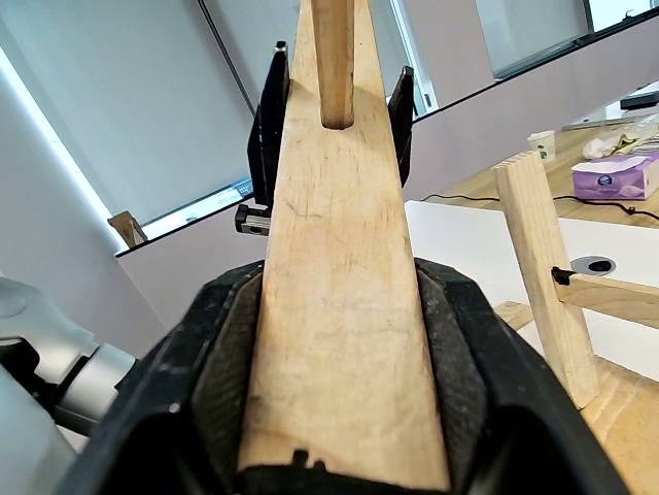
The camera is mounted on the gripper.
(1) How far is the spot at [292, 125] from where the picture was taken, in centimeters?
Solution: It's 11.3 centimeters away.
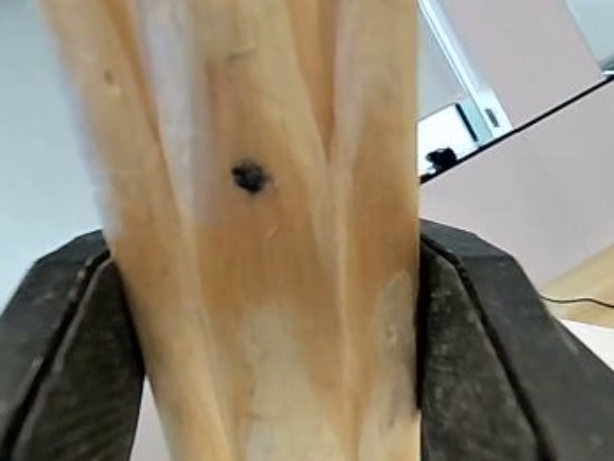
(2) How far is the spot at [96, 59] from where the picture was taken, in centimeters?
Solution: It's 6.2 centimeters away.
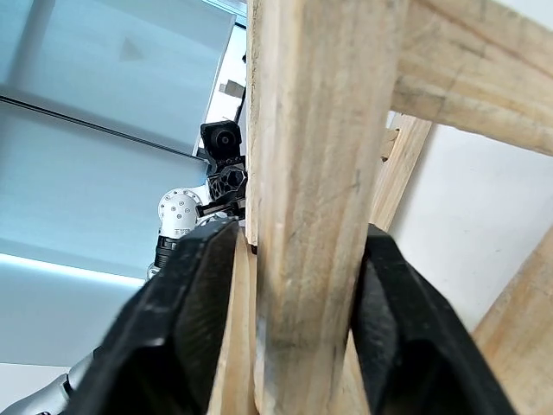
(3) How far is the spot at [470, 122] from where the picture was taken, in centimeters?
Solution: It's 6.8 centimeters away.
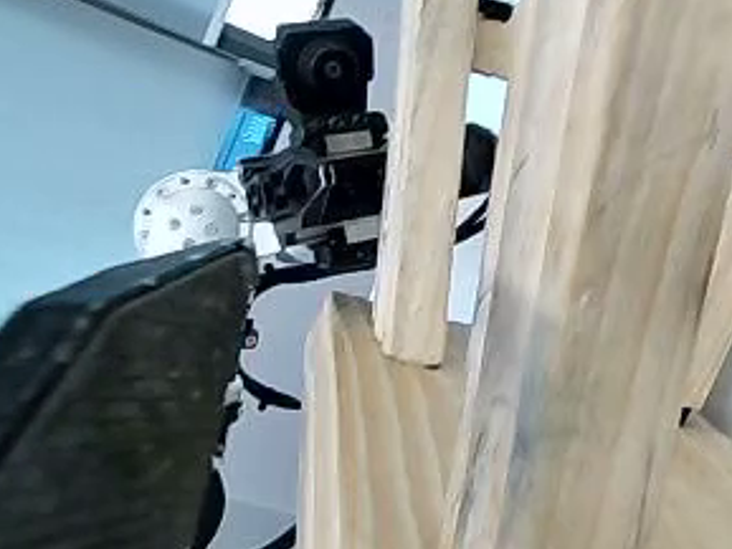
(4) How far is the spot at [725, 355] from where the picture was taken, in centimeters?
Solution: It's 25.0 centimeters away.
